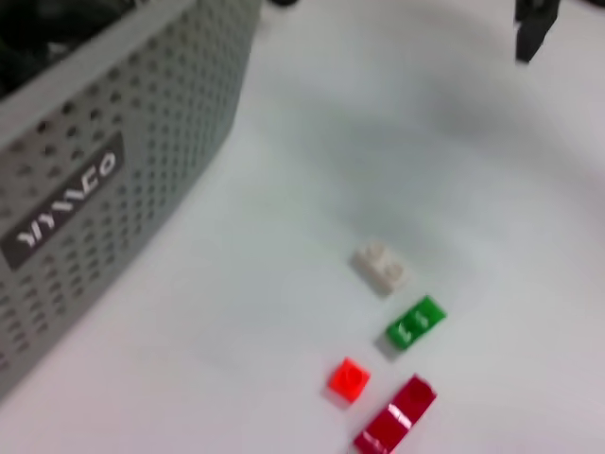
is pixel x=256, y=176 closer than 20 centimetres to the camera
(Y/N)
N

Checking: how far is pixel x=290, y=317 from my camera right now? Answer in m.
0.307 metres

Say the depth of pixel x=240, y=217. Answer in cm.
33.5 centimetres

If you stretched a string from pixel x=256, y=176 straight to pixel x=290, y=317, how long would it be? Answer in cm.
9.5 centimetres

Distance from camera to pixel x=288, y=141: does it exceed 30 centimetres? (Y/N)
Y

